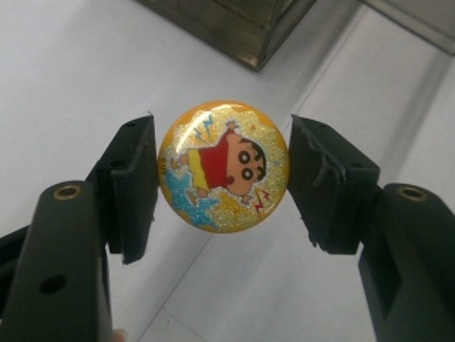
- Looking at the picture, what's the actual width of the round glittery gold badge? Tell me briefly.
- Best guess: 40 mm.
